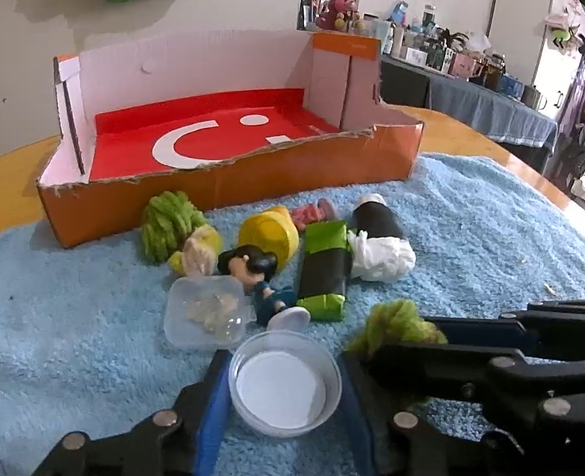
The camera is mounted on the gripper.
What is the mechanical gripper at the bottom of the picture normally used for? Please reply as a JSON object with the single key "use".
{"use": "grasping and moving objects"}
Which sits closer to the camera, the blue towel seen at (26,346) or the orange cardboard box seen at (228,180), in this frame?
The blue towel
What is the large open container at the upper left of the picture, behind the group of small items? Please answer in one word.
Box
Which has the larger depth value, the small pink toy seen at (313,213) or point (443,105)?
Point (443,105)
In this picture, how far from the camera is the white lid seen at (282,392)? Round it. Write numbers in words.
Ten centimetres
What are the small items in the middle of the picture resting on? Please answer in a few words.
A blue cloth
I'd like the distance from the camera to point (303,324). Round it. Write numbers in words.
Thirteen centimetres
